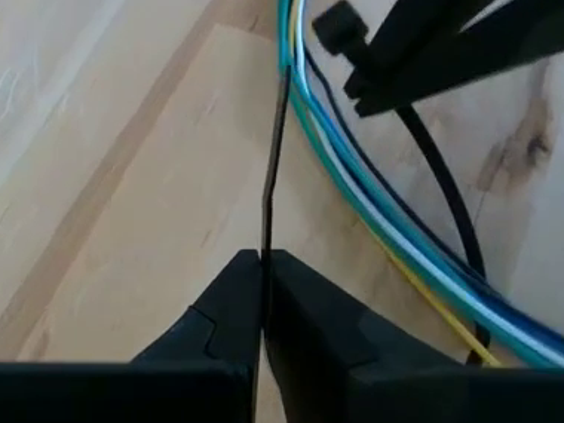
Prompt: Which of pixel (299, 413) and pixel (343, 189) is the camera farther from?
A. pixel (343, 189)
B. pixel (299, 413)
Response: A.

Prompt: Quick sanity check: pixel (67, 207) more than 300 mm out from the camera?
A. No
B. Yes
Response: A.

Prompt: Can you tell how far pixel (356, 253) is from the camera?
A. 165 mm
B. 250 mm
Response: A.

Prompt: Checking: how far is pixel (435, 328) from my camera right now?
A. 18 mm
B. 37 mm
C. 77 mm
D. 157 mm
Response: D.

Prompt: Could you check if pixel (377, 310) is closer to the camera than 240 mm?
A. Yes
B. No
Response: A.

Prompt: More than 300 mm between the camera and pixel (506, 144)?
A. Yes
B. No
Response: B.

